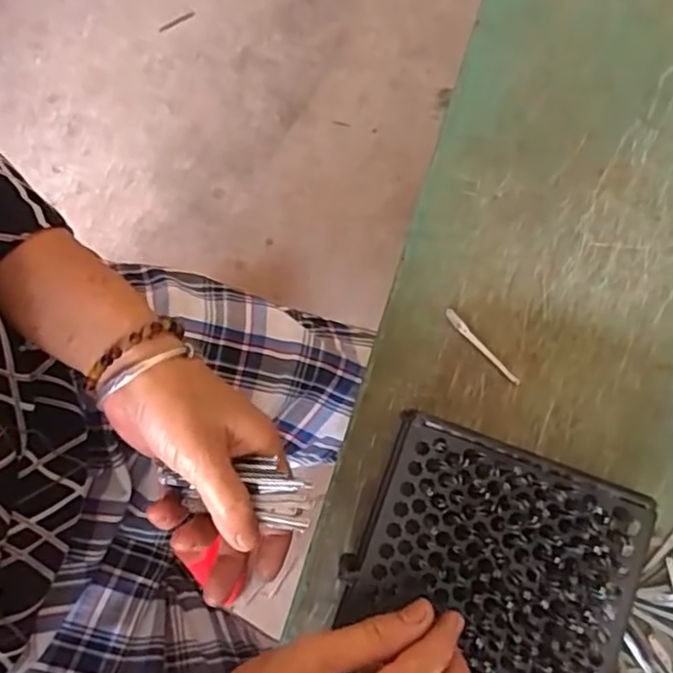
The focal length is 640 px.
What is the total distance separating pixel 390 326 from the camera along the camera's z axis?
17.13 inches

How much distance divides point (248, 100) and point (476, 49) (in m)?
0.742

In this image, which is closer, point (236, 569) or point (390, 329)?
point (236, 569)

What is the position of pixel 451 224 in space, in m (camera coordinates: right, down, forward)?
(0.081, -0.079, 0.452)

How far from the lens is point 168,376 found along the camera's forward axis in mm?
316

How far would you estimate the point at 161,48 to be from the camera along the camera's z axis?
1.166 metres

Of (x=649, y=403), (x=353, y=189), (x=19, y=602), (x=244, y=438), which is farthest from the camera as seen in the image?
(x=353, y=189)

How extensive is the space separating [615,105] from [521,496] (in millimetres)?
299

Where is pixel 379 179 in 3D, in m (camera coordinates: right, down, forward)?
(0.076, -0.274, 1.123)

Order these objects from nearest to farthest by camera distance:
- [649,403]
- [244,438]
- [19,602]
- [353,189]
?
[244,438]
[19,602]
[649,403]
[353,189]

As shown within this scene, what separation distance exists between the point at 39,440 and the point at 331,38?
1006mm

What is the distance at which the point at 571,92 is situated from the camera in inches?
18.40

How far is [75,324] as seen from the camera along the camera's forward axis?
335 millimetres

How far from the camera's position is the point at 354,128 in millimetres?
1136

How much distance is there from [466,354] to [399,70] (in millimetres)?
893

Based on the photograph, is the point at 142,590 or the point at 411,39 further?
the point at 411,39

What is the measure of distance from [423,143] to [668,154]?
0.686 metres

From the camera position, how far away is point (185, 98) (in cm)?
116.5

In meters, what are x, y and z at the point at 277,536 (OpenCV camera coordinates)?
(-0.032, 0.109, 0.348)

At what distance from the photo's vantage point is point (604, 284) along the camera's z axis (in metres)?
0.443

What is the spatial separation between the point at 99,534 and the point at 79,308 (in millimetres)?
193

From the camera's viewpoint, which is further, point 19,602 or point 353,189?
point 353,189

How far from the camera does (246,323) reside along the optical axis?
499 mm
